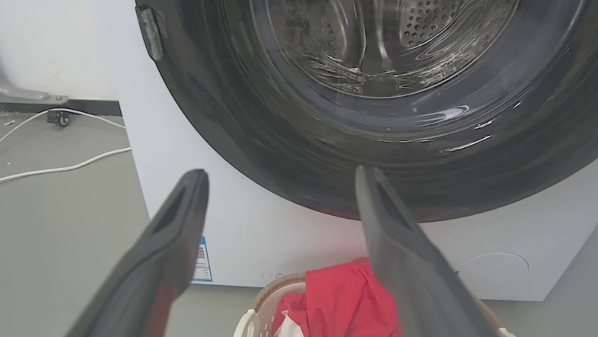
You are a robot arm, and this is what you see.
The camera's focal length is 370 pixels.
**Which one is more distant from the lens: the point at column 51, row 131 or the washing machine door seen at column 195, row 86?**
The point at column 51, row 131.

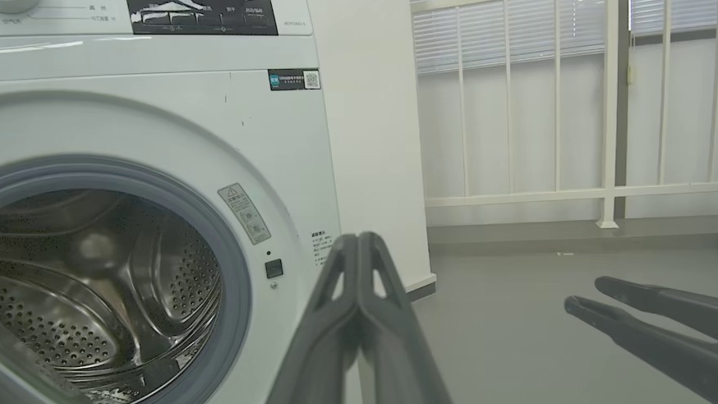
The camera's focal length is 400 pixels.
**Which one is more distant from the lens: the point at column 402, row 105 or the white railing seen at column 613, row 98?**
The white railing seen at column 613, row 98.

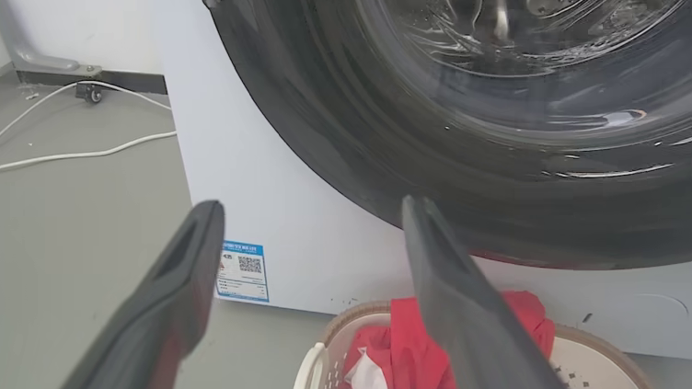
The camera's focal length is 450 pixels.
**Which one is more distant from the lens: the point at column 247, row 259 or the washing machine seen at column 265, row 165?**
The point at column 247, row 259.

